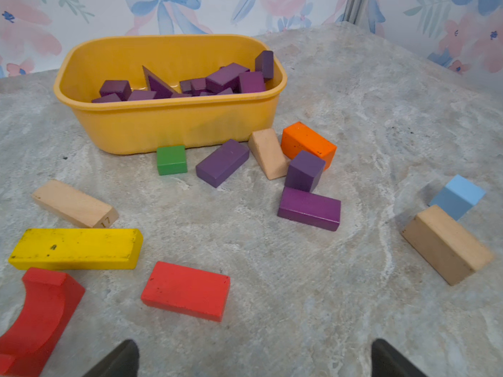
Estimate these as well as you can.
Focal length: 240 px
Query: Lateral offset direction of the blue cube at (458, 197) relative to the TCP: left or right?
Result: The blue cube at (458, 197) lies to the gripper's right.
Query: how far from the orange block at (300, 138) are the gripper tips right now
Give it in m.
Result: Distance from the claw tips to the orange block at (300, 138) is estimated at 0.226m.
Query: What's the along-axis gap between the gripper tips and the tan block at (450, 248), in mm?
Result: Measured along the approach axis, the fingertips are short of the tan block at (450, 248) by 104mm.
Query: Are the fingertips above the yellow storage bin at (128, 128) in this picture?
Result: No.
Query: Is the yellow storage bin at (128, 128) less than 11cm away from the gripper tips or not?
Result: No
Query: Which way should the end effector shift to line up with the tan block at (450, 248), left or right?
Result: For alignment with the tan block at (450, 248), the direction of travel is right.
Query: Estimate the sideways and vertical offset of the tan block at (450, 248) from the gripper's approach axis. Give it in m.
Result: In the tool frame, pointing the fingers straight at the tan block at (450, 248) calls for a shift of 0.163m right and 0.029m down.
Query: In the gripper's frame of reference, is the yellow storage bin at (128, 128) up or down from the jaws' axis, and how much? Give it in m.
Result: The up/down offset of the yellow storage bin at (128, 128) from the tool axis, in the end effector's frame, is 0.048m up.
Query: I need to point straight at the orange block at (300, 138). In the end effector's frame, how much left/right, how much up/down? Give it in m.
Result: The in-plane displacement from the gripper axis to the orange block at (300, 138) amounts to 0.051m right and 0.033m up.
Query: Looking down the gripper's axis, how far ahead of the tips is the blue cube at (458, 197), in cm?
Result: Projected onto the approach axis, the distance from the fingertips to the blue cube at (458, 197) comes to 15.7cm.
